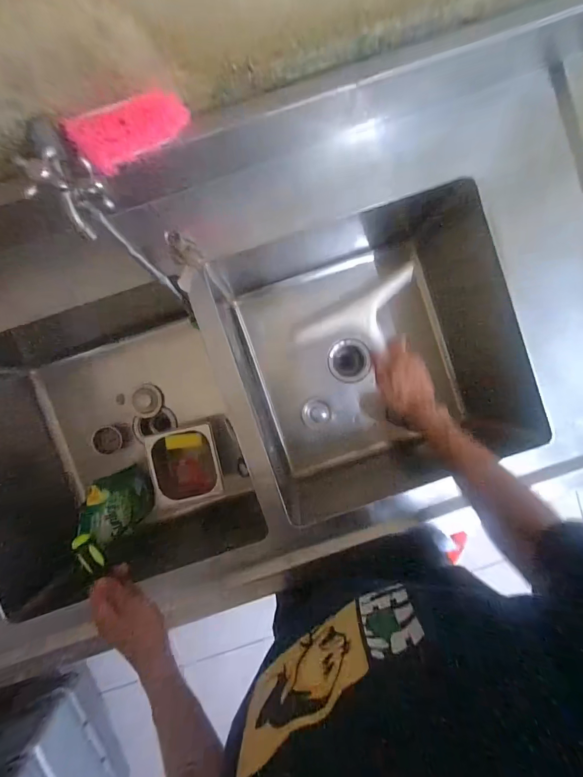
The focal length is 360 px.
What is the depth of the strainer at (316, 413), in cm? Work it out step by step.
Edges: (300, 414), (332, 414)
Real span ~ 8.1 cm
Apparent span = 332 - 300 = 32 px
Distance = focal length * real span / apparent span = 360 * 8.1 / 32 = 91.1 cm
